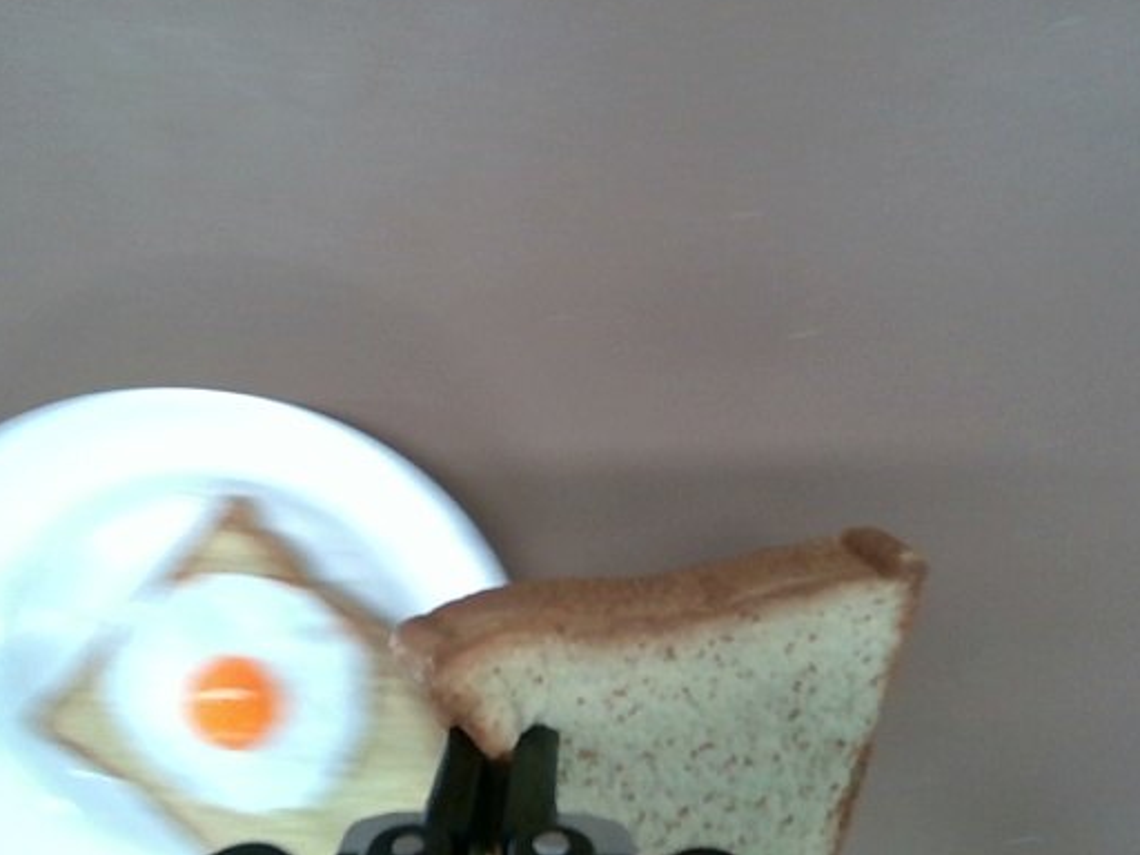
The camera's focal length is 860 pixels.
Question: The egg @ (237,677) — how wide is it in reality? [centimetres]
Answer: Roughly 9.8 cm

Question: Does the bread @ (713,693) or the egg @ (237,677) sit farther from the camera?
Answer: The egg

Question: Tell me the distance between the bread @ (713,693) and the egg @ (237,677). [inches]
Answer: Roughly 8.6 in

